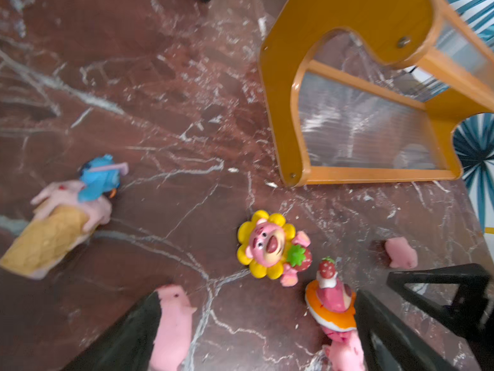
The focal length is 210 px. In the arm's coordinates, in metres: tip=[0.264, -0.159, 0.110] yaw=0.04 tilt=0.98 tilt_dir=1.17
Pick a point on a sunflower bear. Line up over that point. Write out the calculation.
Sunflower bear: pixel (275, 252)
Spot straight below the gripper: (191, 287)
Error right in the image ≈ 0.061 m
Error up in the image ≈ 0.026 m
Image right, in the arm's axes = (cos(yaw), sin(yaw)) = (cos(0.04), sin(0.04)) = (0.999, 0.040)
Image up, in the arm's axes = (-sin(yaw), cos(yaw)) = (-0.040, 0.999)
Move = error right × image right + error up × image up = 0.061 × (0.999, 0.040) + 0.026 × (-0.040, 0.999) = (0.060, 0.028) m
Target = tip + move = (0.264, -0.159) + (0.060, 0.028) = (0.324, -0.131) m
Distance to move = √(0.060² + 0.028²) = 0.066 m
Lined up already (within 0.02 m)? 0.066 ≥ 0.02, so no
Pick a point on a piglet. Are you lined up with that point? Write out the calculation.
Piglet: pixel (344, 354)
Spot straight below the gripper: (191, 287)
Error right in the image ≈ 0.143 m
Error up in the image ≈ -0.058 m
Image right, in the arm's axes = (cos(yaw), sin(yaw)) = (cos(0.04), sin(0.04)) = (0.999, 0.040)
Image up, in the arm's axes = (-sin(yaw), cos(yaw)) = (-0.040, 0.999)
Move = error right × image right + error up × image up = 0.143 × (0.999, 0.040) + (-0.058) × (-0.040, 0.999) = (0.145, -0.052) m
Target = tip + move = (0.264, -0.159) + (0.145, -0.052) = (0.409, -0.211) m
Distance to move = √(0.145² + (-0.052)²) = 0.154 m
Lined up (within 0.02 m)? 0.154 ≥ 0.02, so no
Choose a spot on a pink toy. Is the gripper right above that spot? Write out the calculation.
Pink toy: pixel (404, 256)
Spot straight below the gripper: (191, 287)
Error right in the image ≈ 0.286 m
Error up in the image ≈ 0.028 m
Image right, in the arm's axes = (cos(yaw), sin(yaw)) = (cos(0.04), sin(0.04)) = (0.999, 0.040)
Image up, in the arm's axes = (-sin(yaw), cos(yaw)) = (-0.040, 0.999)
Move = error right × image right + error up × image up = 0.286 × (0.999, 0.040) + 0.028 × (-0.040, 0.999) = (0.285, 0.039) m
Target = tip + move = (0.264, -0.159) + (0.285, 0.039) = (0.549, -0.120) m
Distance to move = √(0.285² + 0.039²) = 0.288 m
Lined up (within 0.02 m)? 0.288 ≥ 0.02, so no
